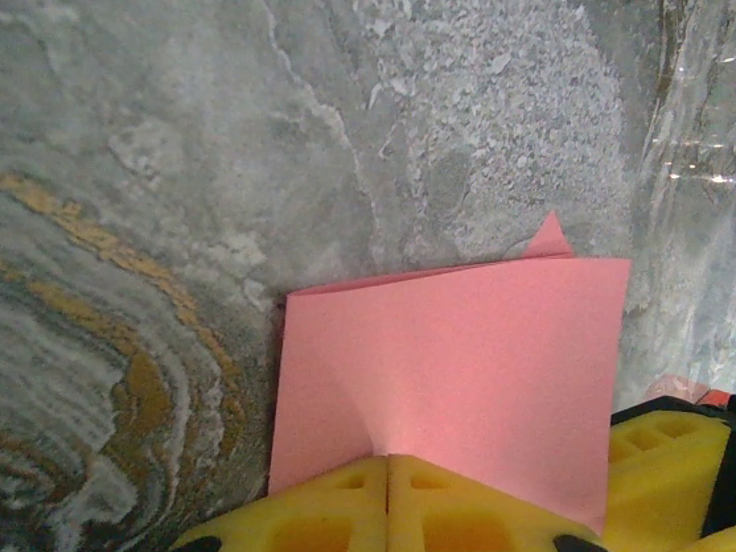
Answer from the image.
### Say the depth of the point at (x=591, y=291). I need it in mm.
128 millimeters

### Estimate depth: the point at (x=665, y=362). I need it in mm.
236 millimeters

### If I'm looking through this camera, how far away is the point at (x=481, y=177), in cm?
9.4 centimeters

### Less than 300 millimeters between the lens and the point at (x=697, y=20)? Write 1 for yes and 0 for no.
1

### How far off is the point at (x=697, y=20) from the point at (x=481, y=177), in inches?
4.5 inches

